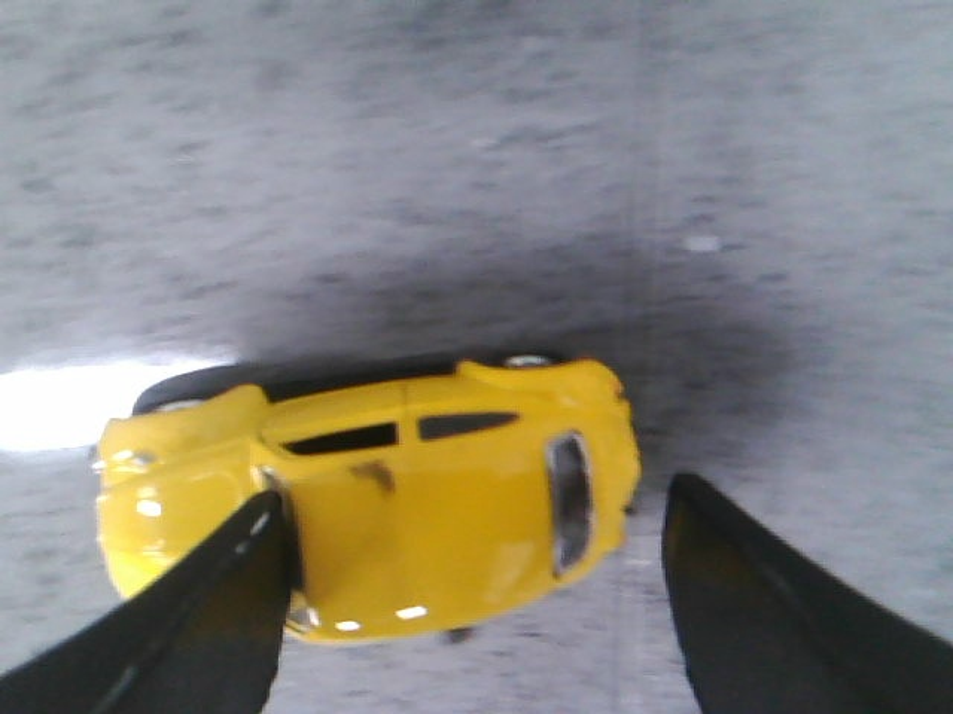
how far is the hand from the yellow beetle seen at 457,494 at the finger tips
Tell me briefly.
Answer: The yellow beetle seen at 457,494 sits 0.9 centimeters from the gripper's fingertips.
